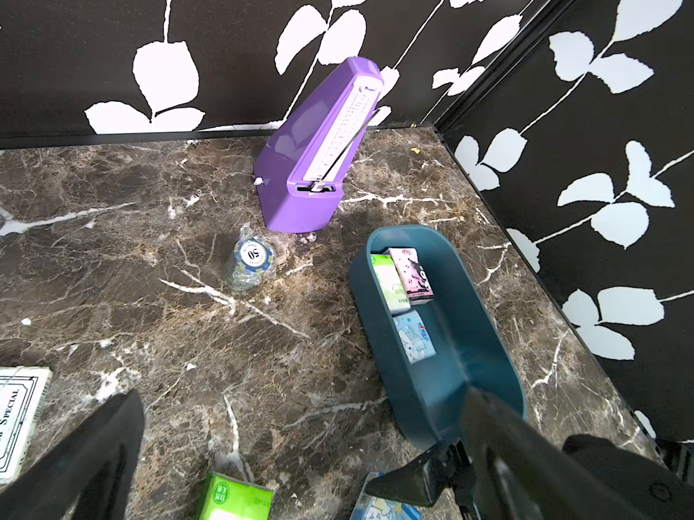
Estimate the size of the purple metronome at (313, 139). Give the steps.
True size ≈ 19.6 cm
Edges: (280, 231), (341, 63)
Size in the image = √((341 − 280)² + (231 − 63)²) = 179 px
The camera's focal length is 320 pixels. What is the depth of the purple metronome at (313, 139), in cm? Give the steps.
Depth = focal length × true size ÷ size in the image = 320 × 19.6 ÷ 179 = 35.0 cm
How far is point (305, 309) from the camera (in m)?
0.381
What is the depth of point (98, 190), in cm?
34.3
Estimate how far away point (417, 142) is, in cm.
68.9
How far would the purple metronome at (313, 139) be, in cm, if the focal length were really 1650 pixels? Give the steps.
Depth = focal length × true size ÷ size in the image = 1650 × 19.6 ÷ 179 = 180.7 cm
